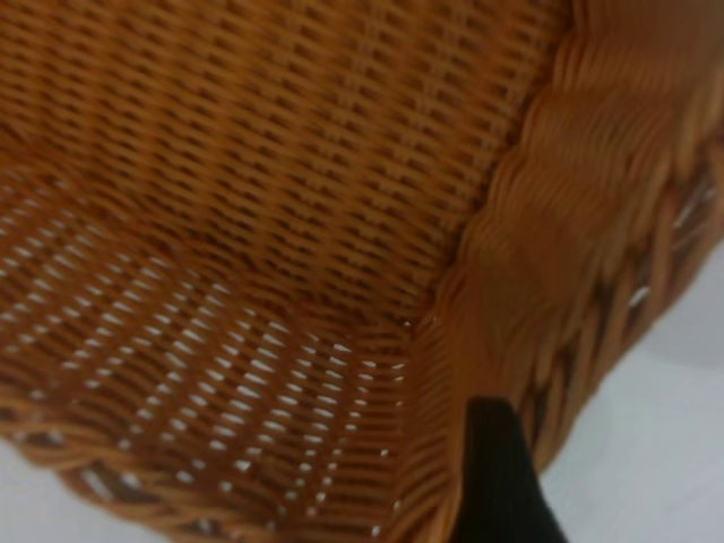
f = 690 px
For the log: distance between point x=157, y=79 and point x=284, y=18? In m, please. 0.048 metres
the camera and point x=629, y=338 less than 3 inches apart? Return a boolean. false
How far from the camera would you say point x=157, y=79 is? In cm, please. 22.8 centimetres
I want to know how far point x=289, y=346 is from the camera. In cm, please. 22.5 centimetres
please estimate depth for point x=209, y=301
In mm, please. 230 millimetres
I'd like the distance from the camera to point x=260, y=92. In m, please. 0.222 metres
